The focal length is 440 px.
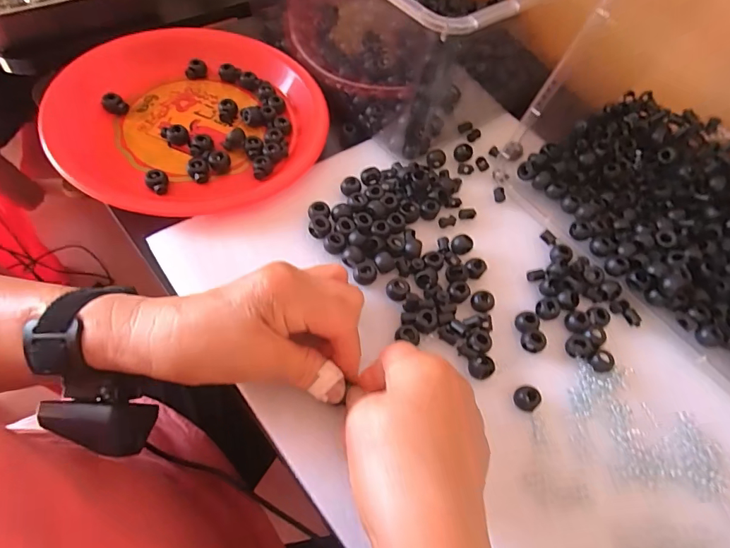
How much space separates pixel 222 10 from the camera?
1.675 ft

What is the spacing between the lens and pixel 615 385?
315mm

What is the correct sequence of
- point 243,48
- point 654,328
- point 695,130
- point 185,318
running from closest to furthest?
1. point 185,318
2. point 654,328
3. point 695,130
4. point 243,48

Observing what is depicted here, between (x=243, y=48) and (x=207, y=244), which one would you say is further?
(x=243, y=48)

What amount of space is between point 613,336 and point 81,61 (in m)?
0.51

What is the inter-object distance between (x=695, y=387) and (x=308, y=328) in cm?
29.3

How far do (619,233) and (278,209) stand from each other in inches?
11.27

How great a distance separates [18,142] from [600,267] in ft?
3.99

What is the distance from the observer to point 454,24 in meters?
0.28

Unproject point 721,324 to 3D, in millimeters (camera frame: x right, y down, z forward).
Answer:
(273, 39, 340)

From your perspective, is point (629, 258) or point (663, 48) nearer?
point (629, 258)

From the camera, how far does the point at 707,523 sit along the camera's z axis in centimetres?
27.6

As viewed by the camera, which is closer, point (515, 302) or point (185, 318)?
point (185, 318)

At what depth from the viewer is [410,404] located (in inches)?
7.87

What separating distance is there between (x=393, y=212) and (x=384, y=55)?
0.538ft

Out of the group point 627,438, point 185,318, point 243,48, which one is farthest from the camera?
point 243,48

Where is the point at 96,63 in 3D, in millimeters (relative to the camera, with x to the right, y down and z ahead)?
(-243, -191, 401)

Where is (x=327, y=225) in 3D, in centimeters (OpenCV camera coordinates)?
(-2.9, -3.8, 34.5)

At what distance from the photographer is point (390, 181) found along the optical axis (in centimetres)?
38.9

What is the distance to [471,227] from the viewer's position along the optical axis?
1.235 ft

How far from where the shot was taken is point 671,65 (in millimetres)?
420

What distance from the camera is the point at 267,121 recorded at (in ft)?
1.34

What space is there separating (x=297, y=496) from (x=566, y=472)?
0.34 meters
